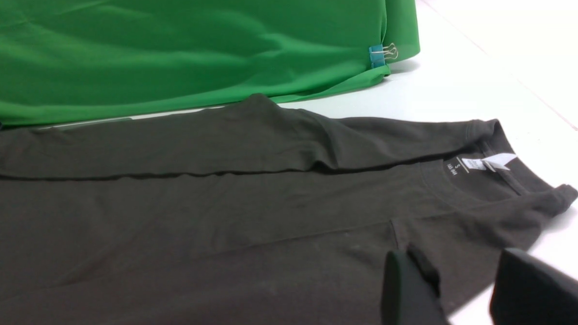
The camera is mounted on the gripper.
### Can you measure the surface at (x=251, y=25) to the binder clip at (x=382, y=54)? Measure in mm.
192

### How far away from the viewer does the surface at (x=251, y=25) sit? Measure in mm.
629

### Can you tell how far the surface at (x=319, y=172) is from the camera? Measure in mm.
449

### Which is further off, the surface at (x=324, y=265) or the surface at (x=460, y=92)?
surface at (x=460, y=92)

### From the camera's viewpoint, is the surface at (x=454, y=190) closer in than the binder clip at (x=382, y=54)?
yes

